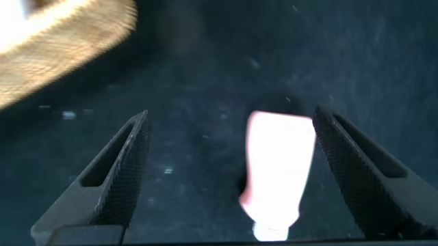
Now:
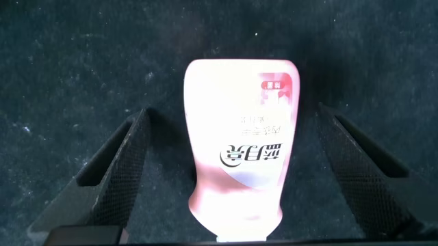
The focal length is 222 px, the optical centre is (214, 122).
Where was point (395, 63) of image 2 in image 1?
[362, 125]
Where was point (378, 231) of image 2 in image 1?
on the gripper
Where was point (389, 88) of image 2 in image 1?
hidden
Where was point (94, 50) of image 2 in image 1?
[200, 99]
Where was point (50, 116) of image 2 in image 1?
[163, 135]
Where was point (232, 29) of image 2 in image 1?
[277, 97]
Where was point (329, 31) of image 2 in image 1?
[328, 104]
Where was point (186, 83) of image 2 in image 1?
[257, 124]
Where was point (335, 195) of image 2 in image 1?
[328, 203]
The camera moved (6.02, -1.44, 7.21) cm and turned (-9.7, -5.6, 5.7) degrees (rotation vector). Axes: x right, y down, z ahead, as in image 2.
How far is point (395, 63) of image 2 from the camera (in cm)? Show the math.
Match in image 1: (362, 125)
Lens distortion: small
Corrected for the turn = (362, 125) rotated by (9.7, 5.6, -5.7) degrees = (396, 69)
Shift in y = 69 - 63 = 6 px, too small to triangulate
Depth by eye ~ 11.5 cm
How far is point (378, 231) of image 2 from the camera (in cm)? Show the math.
Match in image 1: it moves with the camera, so can't triangulate
Depth by eye ~ 7.4 cm
